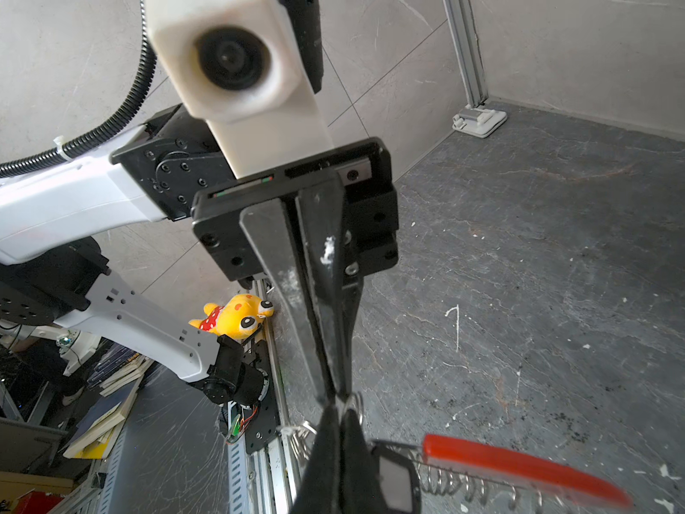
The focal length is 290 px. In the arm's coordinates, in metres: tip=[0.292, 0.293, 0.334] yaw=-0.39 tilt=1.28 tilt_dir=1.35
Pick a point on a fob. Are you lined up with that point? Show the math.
Fob: pixel (394, 480)
Where the gripper would land, going straight down: below the image
Error right in the image ≈ 0.020 m
Error up in the image ≈ -0.017 m (measured in the arm's xy plane; from this camera angle, the point appears above the landing spot)
Image right, in the arm's axes = (cos(yaw), sin(yaw)) = (cos(-0.39), sin(-0.39)) = (0.925, -0.380)
Image up, in the arm's axes = (-sin(yaw), cos(yaw)) = (0.380, 0.925)
Move = error right × image right + error up × image up = 0.020 × (0.925, -0.380) + (-0.017) × (0.380, 0.925) = (0.012, -0.023) m
New position = tip + move = (0.292, 0.293) + (0.012, -0.023) = (0.304, 0.270) m
Distance to move = √(0.012² + (-0.023)²) = 0.026 m
Lined up (within 0.02 m)? 0.026 ≥ 0.02, so no
